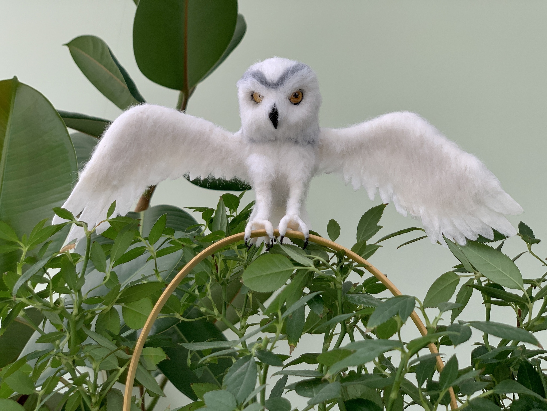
Query: How far into the scene is the large glossy leaf at [181, 356], counting from the camera? Answer in m. Digits only.
Result: 0.477
Query: How far away does the felted owl figurine sit from the point where this was shot? Answer in m. Digits only.
Result: 0.427
Query: Which one's further back, pixel [119, 296] or pixel [144, 172]?
Result: pixel [144, 172]
